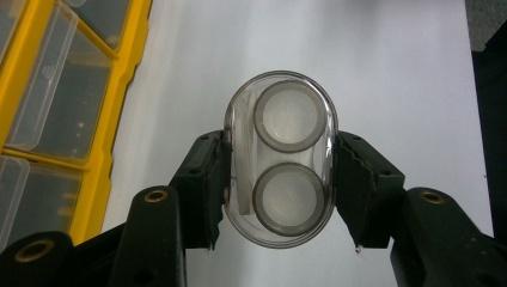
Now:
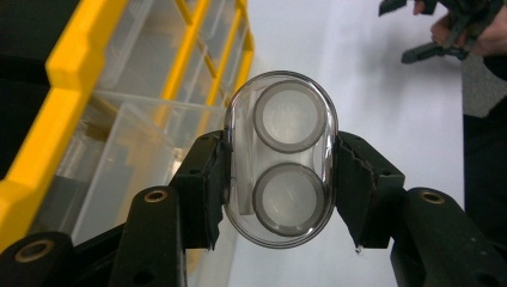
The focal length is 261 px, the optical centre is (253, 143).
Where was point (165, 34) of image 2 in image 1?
out of view
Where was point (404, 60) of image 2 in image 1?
out of view
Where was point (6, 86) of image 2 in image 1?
out of view
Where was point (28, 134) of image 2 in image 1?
out of view
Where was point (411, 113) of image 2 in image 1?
[393, 36]
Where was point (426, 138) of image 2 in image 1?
[418, 70]
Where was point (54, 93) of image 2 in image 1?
out of view
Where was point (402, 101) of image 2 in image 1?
[378, 20]
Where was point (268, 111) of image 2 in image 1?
moved
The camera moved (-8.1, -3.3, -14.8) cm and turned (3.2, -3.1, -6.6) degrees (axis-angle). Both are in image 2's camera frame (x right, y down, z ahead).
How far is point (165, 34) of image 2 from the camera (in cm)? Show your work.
Same point in image 1: out of view, so can't triangulate
Estimated depth ≈ 22.4 cm
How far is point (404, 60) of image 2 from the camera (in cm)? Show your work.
Same point in image 1: out of view, so can't triangulate
Estimated depth ≈ 34.3 cm
